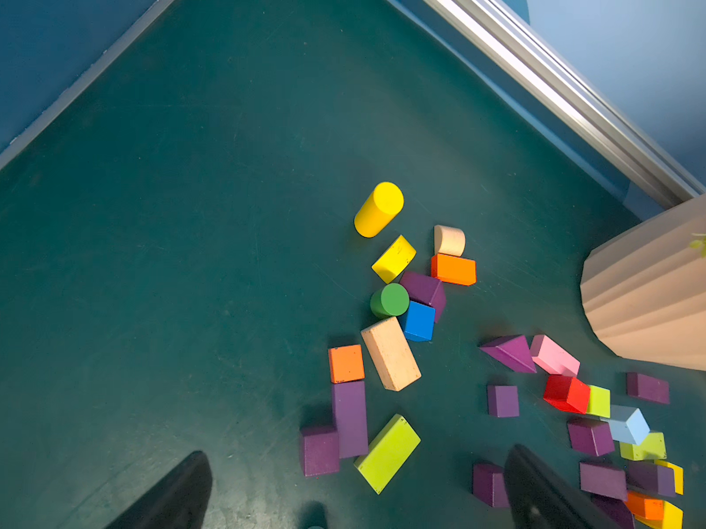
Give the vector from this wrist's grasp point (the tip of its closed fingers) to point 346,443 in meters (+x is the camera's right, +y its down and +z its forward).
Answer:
(-0.007, 0.090, 0.159)

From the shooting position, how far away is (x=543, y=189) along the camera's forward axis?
41.7 cm

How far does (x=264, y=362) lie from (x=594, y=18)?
482 mm

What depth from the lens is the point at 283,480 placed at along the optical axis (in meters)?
0.24

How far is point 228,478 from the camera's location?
0.23 metres

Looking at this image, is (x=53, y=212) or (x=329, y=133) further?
(x=329, y=133)

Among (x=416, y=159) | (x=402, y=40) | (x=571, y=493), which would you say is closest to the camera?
(x=571, y=493)

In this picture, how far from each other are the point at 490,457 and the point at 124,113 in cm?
47.7

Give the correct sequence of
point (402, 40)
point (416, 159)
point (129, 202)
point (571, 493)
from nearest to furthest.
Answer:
point (571, 493) → point (129, 202) → point (416, 159) → point (402, 40)

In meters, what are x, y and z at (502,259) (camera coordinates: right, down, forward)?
(0.185, -0.004, 0.367)

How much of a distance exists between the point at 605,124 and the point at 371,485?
445 mm

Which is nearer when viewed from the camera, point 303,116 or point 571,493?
point 571,493

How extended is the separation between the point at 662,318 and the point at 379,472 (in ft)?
1.05

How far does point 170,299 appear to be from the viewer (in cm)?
25.3

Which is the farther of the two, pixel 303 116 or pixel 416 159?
pixel 416 159

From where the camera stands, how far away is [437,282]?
0.30m

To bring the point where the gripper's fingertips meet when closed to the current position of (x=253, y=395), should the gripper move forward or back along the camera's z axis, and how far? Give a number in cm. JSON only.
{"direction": "forward", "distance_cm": 16.1}

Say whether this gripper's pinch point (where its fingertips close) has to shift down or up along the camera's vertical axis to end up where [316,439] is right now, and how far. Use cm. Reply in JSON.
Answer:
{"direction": "down", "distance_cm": 7.6}

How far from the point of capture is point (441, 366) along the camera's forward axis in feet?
1.02

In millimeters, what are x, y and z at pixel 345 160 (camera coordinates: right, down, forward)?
(-8, -105, 336)

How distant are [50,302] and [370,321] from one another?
26.3 cm

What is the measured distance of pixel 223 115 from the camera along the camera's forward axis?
30.7 cm

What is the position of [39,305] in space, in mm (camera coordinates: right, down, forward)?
(-240, 29, 227)

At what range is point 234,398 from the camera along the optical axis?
0.25 m

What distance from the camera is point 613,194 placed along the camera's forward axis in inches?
18.00

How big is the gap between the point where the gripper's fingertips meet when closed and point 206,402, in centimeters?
20.1

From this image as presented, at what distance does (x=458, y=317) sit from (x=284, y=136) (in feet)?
0.86
